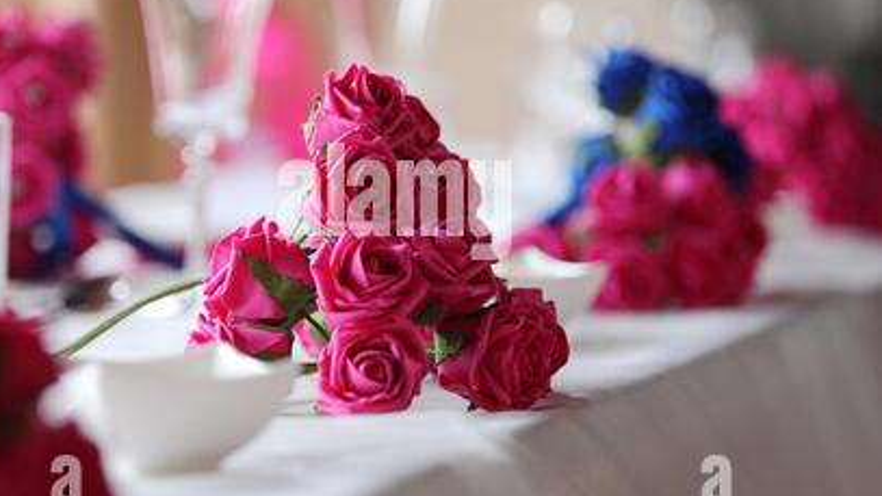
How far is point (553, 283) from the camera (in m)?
1.27
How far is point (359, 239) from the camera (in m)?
0.93
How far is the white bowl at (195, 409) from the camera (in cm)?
83.2
